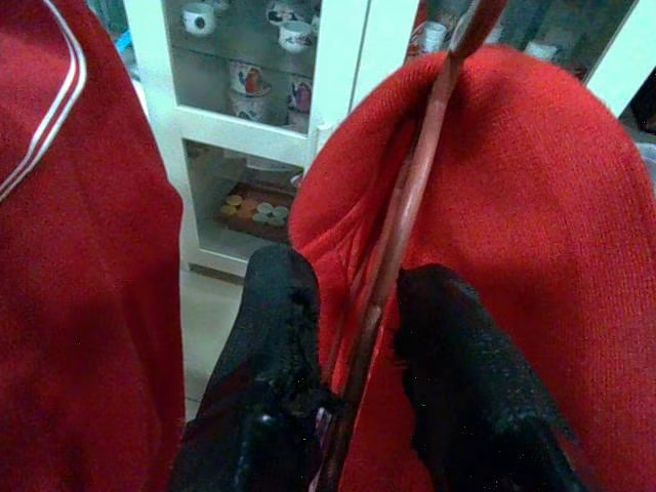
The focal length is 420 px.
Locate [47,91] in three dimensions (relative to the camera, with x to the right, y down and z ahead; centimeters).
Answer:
(-15.7, -8.4, 23.1)

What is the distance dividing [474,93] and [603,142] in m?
0.030

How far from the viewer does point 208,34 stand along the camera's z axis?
0.696m

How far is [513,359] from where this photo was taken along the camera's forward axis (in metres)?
0.065

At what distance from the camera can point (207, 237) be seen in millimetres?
1010

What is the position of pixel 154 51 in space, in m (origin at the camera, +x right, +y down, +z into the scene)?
(-0.281, -0.306, 0.666)

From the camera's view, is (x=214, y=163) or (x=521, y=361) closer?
(x=521, y=361)

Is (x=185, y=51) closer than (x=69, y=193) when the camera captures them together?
No

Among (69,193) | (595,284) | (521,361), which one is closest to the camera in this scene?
(521,361)

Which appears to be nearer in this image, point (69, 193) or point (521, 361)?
point (521, 361)

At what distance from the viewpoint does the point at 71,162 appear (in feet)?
0.935

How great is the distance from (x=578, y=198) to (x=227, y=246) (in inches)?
37.67

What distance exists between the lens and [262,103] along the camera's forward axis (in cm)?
75.8

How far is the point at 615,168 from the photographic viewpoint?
89 mm

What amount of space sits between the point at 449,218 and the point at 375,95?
0.040 metres

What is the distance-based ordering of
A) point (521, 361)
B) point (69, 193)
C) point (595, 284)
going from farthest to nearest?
point (69, 193) > point (595, 284) > point (521, 361)

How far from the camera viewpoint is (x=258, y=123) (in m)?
0.722

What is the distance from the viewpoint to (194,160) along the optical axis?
85.9cm

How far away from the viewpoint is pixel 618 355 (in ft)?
0.288

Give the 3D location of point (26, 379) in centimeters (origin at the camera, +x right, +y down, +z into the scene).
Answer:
(-19.5, 9.0, 26.7)

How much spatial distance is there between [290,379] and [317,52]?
0.583 metres

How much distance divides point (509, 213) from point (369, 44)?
0.512m

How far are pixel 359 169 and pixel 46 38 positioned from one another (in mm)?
216
